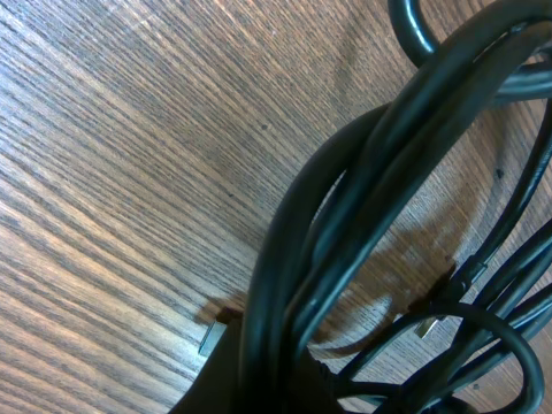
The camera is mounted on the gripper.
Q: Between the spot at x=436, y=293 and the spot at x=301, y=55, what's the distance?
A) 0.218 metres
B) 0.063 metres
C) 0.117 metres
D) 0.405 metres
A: C)
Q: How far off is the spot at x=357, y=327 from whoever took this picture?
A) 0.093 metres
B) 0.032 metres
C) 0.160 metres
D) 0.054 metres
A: C)
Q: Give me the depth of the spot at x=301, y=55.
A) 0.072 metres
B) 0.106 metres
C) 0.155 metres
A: B)
